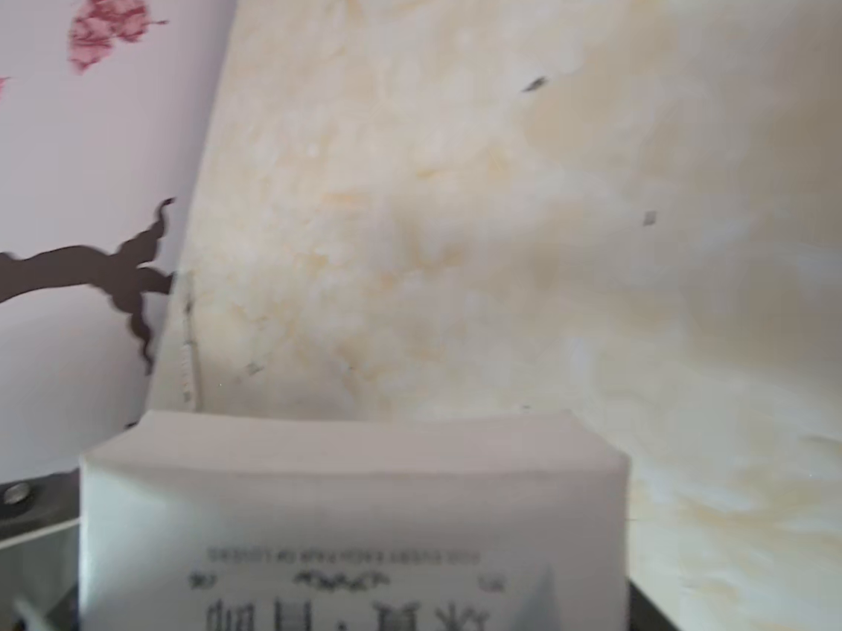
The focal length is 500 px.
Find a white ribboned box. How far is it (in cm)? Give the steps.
Position in the image: (316, 579)
Opposite edges: (81, 570), (625, 573)
Size in the image = √((625 - 81)² + (573 - 570)²) = 544 px
Actual size ≈ 7.1 cm
Depth = focal length × actual size / size in the image = 500 × 7.1 / 544 = 6.5 cm
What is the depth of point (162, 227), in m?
0.750
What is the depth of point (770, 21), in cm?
19.1
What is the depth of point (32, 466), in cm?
69.5
